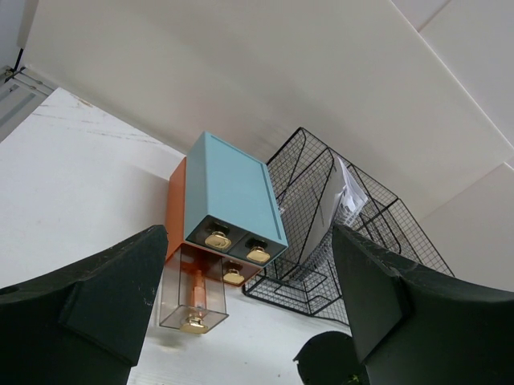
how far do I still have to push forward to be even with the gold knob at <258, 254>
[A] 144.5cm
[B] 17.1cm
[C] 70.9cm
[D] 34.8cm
[B] 17.1cm
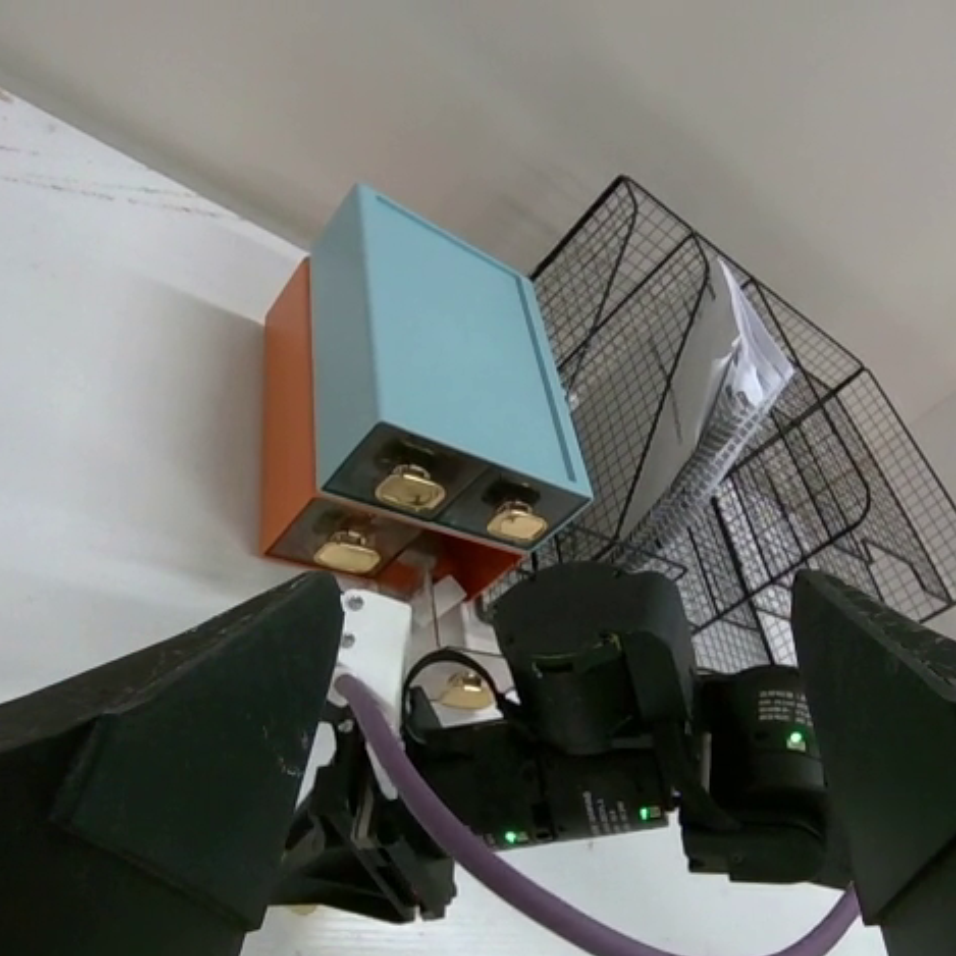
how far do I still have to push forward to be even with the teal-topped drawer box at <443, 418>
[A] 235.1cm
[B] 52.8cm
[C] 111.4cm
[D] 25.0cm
[D] 25.0cm
